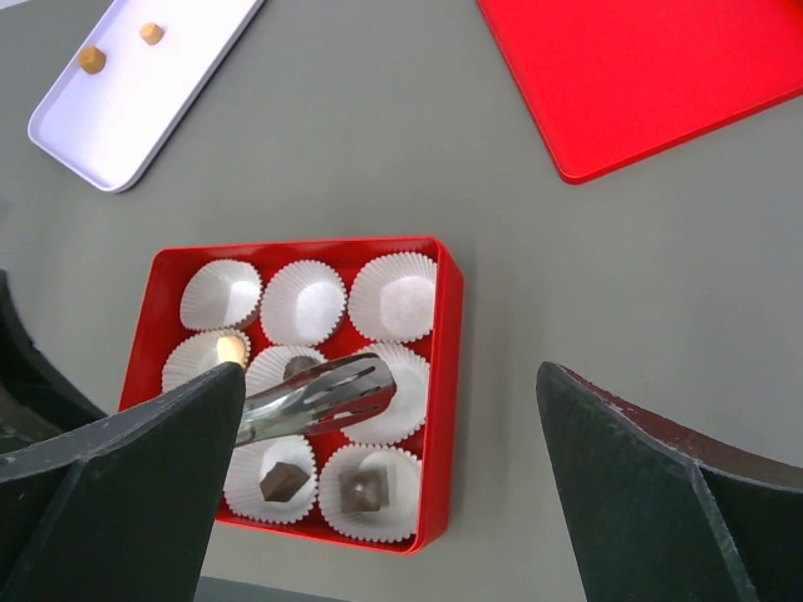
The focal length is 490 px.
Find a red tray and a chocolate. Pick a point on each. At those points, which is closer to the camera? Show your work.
Red tray: at (159, 331), depth ≈ 40.6 cm
Chocolate: at (285, 479), depth ≈ 35.1 cm
Comparison: 35.1 < 40.6
Answer: chocolate
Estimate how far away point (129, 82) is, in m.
0.575
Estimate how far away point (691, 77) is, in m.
0.361
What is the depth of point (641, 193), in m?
0.353
